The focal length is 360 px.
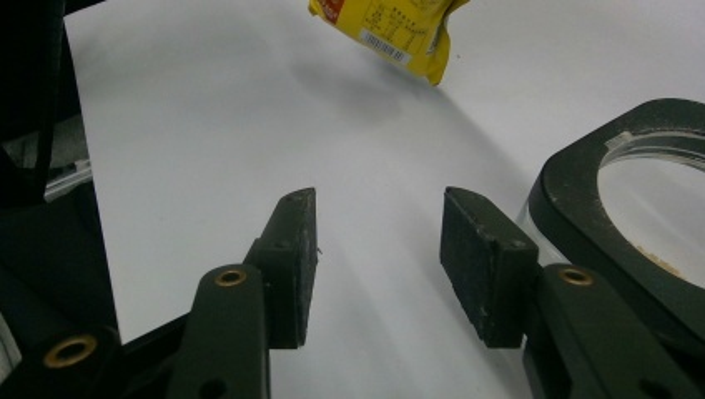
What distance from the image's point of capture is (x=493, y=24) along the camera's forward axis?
0.30m

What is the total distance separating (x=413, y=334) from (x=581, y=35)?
266 millimetres

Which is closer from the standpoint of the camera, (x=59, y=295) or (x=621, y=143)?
(x=621, y=143)

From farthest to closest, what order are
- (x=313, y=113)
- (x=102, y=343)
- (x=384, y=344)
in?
1. (x=313, y=113)
2. (x=384, y=344)
3. (x=102, y=343)

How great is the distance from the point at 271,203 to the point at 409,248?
3.51 inches

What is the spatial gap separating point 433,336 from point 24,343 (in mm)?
226

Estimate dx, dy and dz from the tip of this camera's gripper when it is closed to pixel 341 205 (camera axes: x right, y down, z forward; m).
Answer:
(-0.015, -0.003, 0.105)

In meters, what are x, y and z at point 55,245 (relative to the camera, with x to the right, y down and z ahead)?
(-0.199, 0.031, 0.241)

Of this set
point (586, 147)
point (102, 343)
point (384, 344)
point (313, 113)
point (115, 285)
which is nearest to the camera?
point (102, 343)

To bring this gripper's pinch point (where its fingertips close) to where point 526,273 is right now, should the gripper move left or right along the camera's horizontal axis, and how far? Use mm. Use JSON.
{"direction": "right", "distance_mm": 26}

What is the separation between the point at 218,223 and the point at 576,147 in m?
0.19

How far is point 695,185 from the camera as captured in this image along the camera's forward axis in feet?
0.65

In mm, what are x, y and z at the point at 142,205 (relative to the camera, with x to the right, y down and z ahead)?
(-138, 4, 238)

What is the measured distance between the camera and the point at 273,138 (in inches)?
10.02

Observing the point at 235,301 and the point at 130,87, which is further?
the point at 130,87

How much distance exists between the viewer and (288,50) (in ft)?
1.01

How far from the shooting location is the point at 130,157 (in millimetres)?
263

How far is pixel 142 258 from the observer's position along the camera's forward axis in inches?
8.45

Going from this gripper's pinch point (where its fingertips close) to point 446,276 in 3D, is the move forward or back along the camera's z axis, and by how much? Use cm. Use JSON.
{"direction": "forward", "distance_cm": 7.3}

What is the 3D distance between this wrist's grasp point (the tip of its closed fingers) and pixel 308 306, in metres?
0.04

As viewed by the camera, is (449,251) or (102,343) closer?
(102,343)

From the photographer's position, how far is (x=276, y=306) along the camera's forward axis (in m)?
0.07

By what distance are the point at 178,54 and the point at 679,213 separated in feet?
1.26

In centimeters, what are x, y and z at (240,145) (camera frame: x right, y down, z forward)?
(-7.9, -3.8, 25.5)

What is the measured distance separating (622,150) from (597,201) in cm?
3.1

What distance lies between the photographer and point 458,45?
11.34 inches

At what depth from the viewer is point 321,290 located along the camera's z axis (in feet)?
0.62
